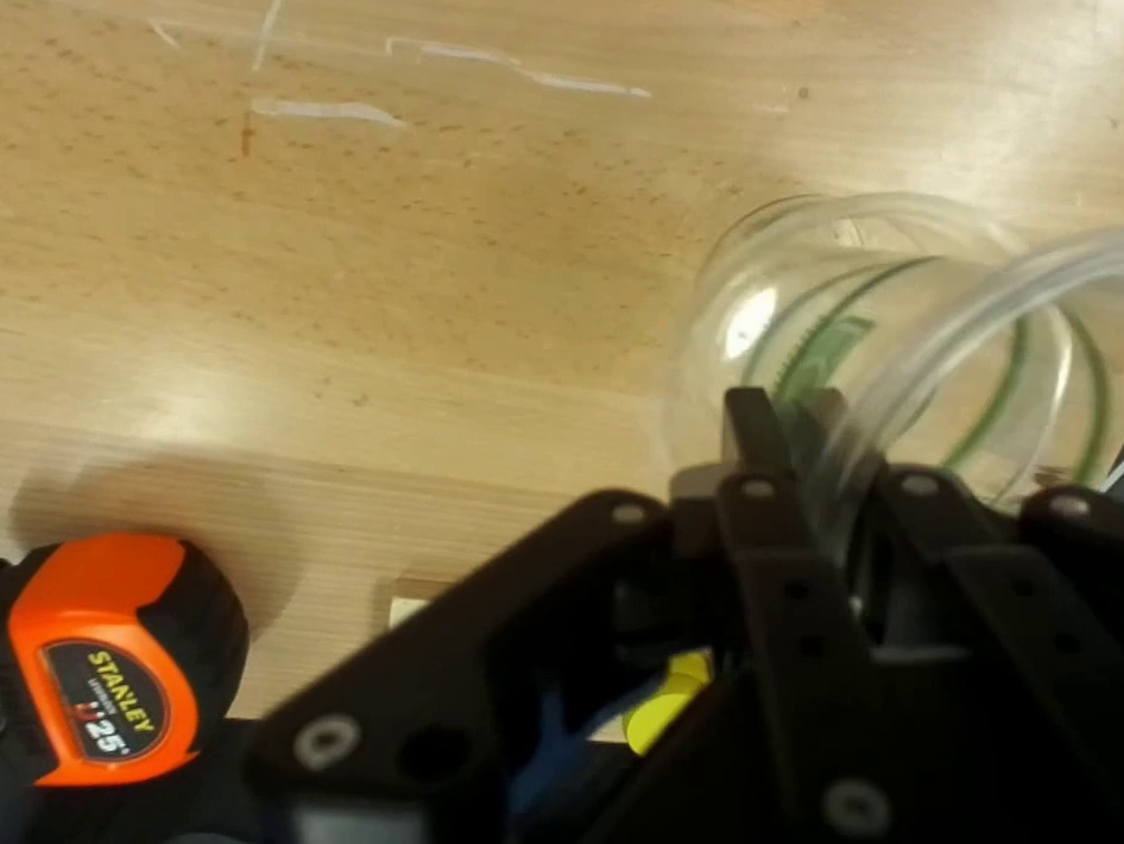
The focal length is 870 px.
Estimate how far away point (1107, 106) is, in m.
0.29
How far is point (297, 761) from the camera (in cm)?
7.6
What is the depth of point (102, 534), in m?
0.28
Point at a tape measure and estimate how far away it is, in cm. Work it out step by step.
Location: (92, 634)
Endpoints: (67, 542), (121, 783)
Size in the image = √((121 − 67)² + (783 − 542)²) = 247 px
Physical size ≈ 7.9 cm
Depth = focal length × physical size / size in the image = 870 × 7.9 / 247 = 27.8 cm
